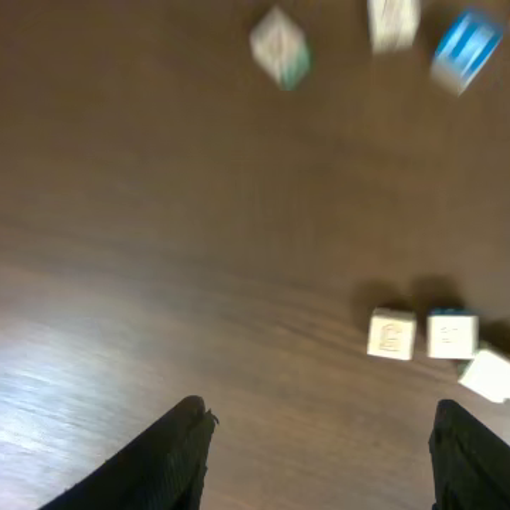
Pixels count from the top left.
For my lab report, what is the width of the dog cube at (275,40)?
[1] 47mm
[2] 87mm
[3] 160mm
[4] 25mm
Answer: 1
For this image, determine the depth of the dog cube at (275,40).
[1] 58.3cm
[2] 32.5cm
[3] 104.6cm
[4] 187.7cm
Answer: 2
